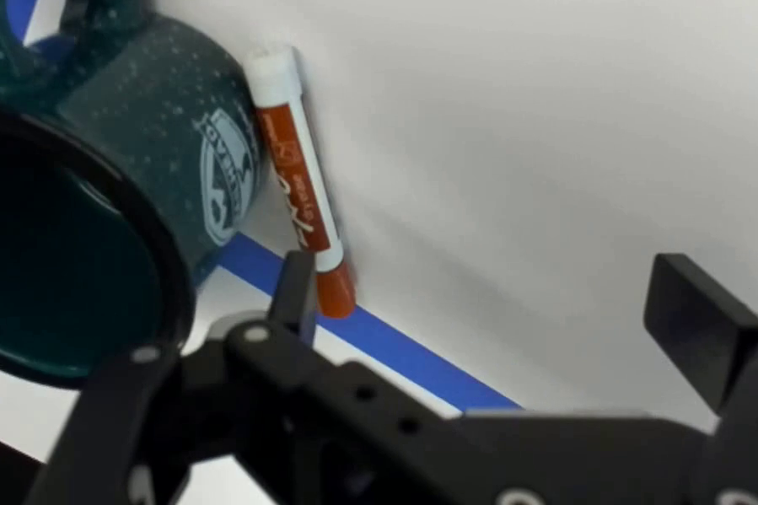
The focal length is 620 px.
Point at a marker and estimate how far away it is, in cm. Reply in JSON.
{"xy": [273, 77], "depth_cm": 21.9}
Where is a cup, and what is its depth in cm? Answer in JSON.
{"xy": [48, 187], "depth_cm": 24.7}
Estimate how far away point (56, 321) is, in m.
0.21
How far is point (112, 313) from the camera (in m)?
0.21
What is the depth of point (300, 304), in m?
0.13
